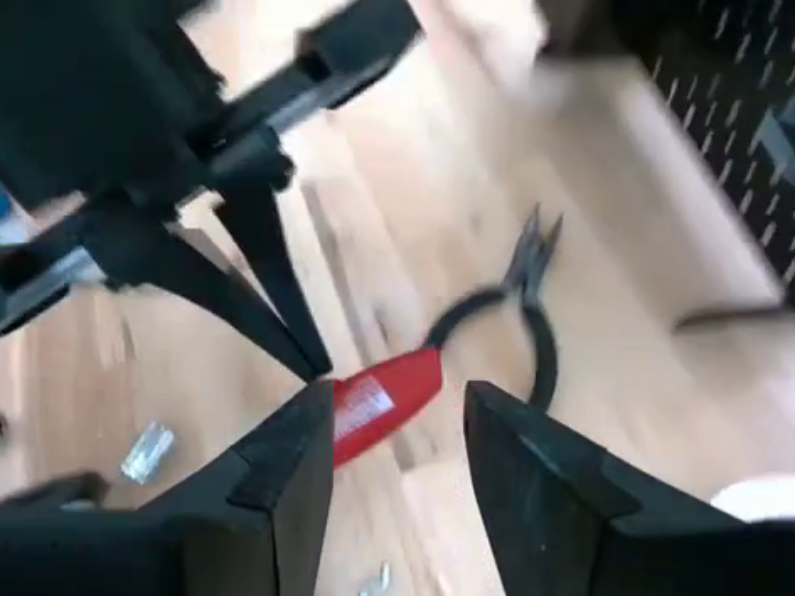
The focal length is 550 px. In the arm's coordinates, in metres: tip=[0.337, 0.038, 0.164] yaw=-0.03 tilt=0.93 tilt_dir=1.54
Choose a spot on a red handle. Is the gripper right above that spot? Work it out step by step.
Red handle: pixel (383, 396)
Spot straight below the gripper: (371, 543)
Gap right in the image ≈ 0.001 m
Gap up in the image ≈ 0.029 m
Image right, in the arm's axes = (cos(yaw), sin(yaw)) = (cos(-0.03), sin(-0.03)) = (1.000, -0.030)
Image up, in the arm's axes = (-sin(yaw), cos(yaw)) = (0.030, 1.000)
Move = gap right × image right + gap up × image up = 0.001 × (1.000, -0.030) + 0.029 × (0.030, 1.000) = (0.002, 0.029) m
Goal = tip + move = (0.337, 0.038) + (0.002, 0.029) = (0.339, 0.067) m
Length of the move = √(0.002² + 0.029²) = 0.029 m
Lined up (within 0.02 m)? 0.029 ≥ 0.02, so no
